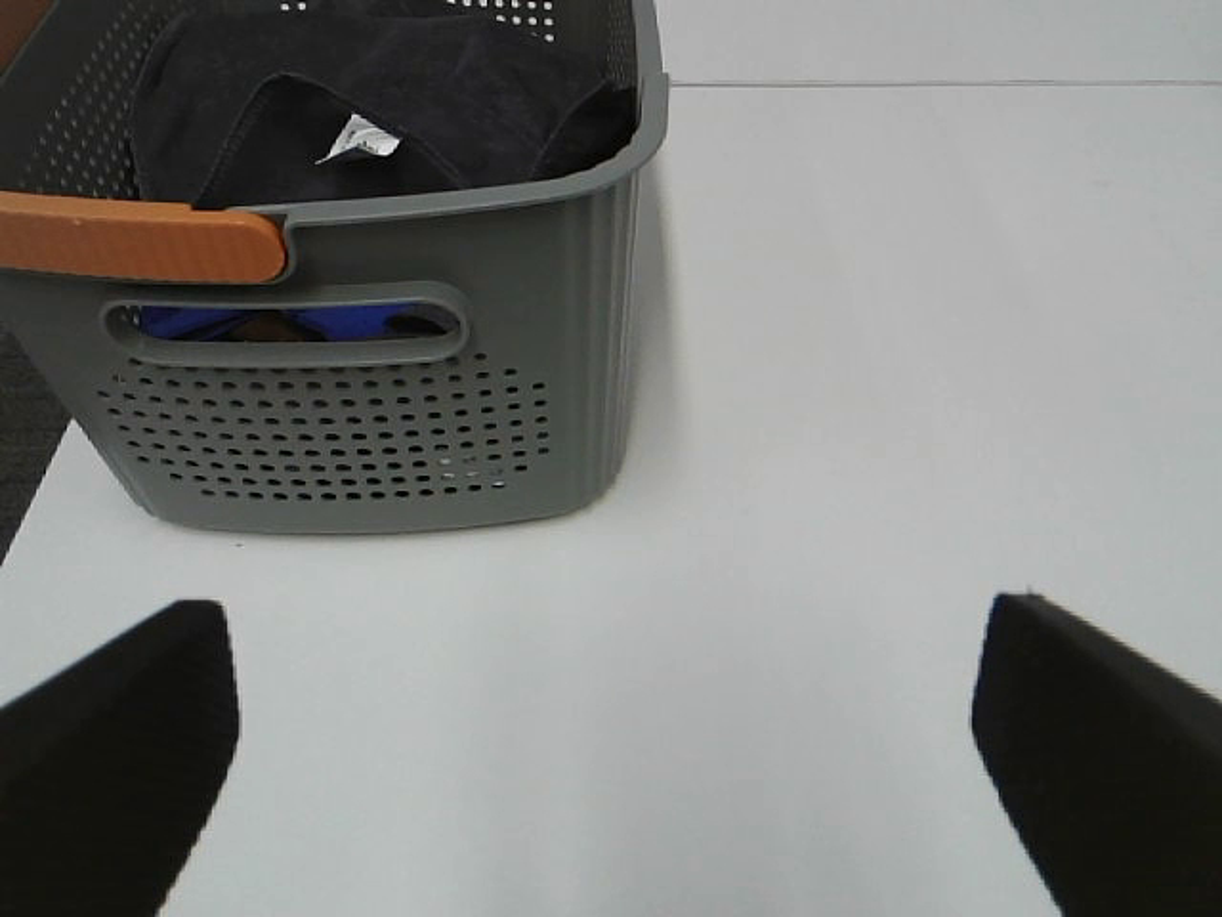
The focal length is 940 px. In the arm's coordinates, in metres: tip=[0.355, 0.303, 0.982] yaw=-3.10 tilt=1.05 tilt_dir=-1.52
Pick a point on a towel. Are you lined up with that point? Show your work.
Towel: pixel (382, 88)
Going straight down, the gripper lands: below the picture
Gap right in the picture ~ -0.111 m
Gap up in the picture ~ 0.382 m
Picture right, in the arm's axes = (cos(yaw), sin(yaw)) = (cos(-3.10), sin(-3.10)) = (-0.999, -0.042)
Picture up, in the arm's axes = (-sin(yaw), cos(yaw)) = (0.042, -0.999)
Move = gap right * picture right + gap up * picture up = -0.111 * (-0.999, -0.042) + 0.382 * (0.042, -0.999) = (0.127, -0.377) m
Goal = tip + move = (0.355, 0.303) + (0.127, -0.377) = (0.482, -0.074) m
Length of the move = sqrt(0.127**2 + (-0.377)**2) = 0.398 m
Lined up (within 0.02 m)? 0.398 >= 0.02, so no
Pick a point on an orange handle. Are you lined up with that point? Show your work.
Orange handle: pixel (144, 243)
Going straight down, the gripper lands: below the picture
Gap right in the picture ~ -0.129 m
Gap up in the picture ~ 0.154 m
Picture right, in the arm's axes = (cos(yaw), sin(yaw)) = (cos(-3.10), sin(-3.10)) = (-0.999, -0.042)
Picture up, in the arm's axes = (-sin(yaw), cos(yaw)) = (0.042, -0.999)
Move = gap right * picture right + gap up * picture up = -0.129 * (-0.999, -0.042) + 0.154 * (0.042, -0.999) = (0.135, -0.148) m
Goal = tip + move = (0.355, 0.303) + (0.135, -0.148) = (0.490, 0.155) m
Length of the move = sqrt(0.135**2 + (-0.148)**2) = 0.200 m
Lined up (within 0.02 m)? 0.200 >= 0.02, so no
